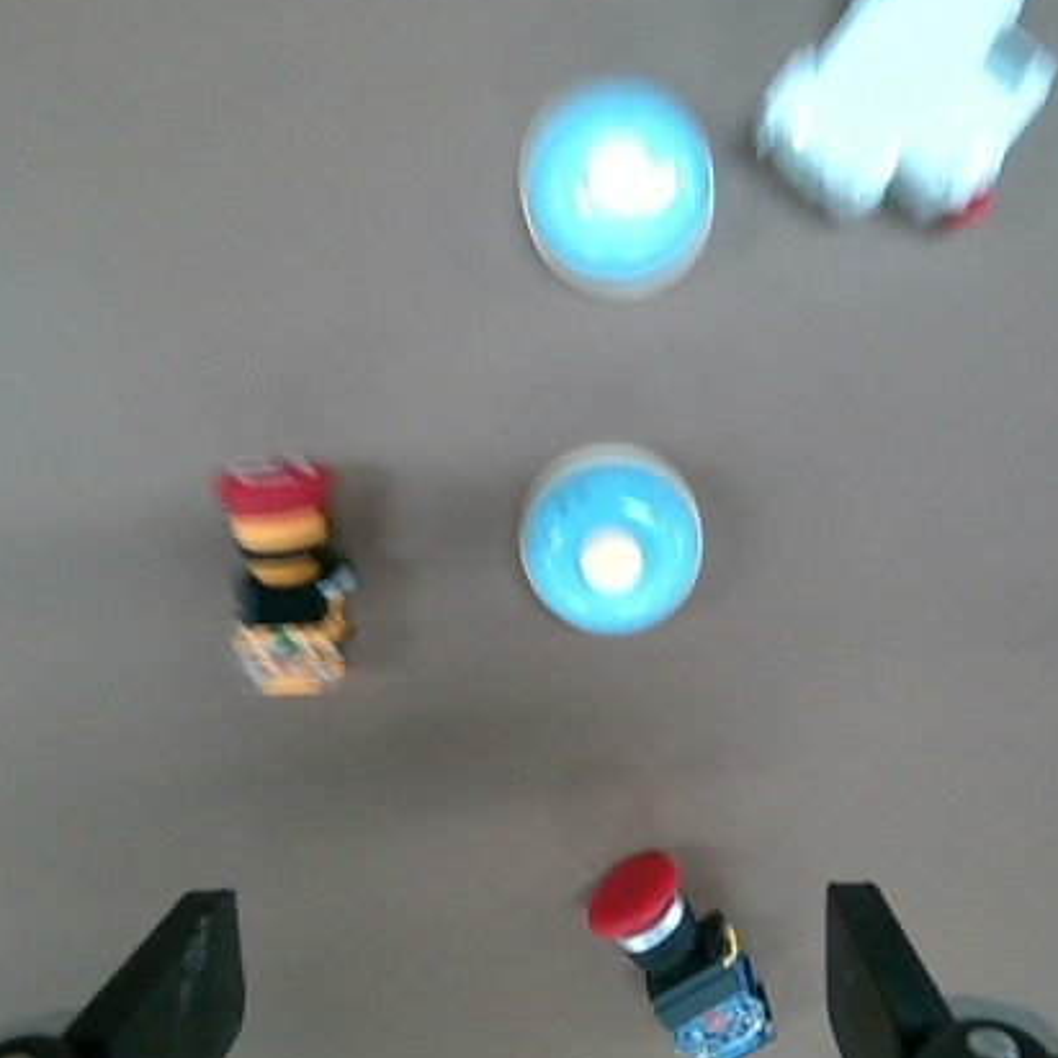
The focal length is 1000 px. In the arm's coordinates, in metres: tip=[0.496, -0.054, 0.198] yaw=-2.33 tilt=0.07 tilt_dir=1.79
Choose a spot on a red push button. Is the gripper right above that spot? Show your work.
Red push button: at (675, 953)
Going straight down, the gripper lands at: (581, 628)
Offset right in the picture ≈ 0.032 m
Offset up in the picture ≈ -0.123 m
Picture right, in the arm's axes = (cos(yaw), sin(yaw)) = (cos(-2.33), sin(-2.33)) = (-0.688, -0.725)
Picture up, in the arm's axes = (-sin(yaw), cos(yaw)) = (0.725, -0.688)
Move = offset right × picture right + offset up × picture up = 0.032 × (-0.688, -0.725) + (-0.123) × (0.725, -0.688) = (-0.111, 0.061) m
Target = tip + move = (0.496, -0.054) + (-0.111, 0.061) = (0.385, 0.007) m
Length of the move = √((-0.111)² + 0.061²) = 0.127 m
Lined up (within 0.02 m)? 0.127 ≥ 0.02, so no
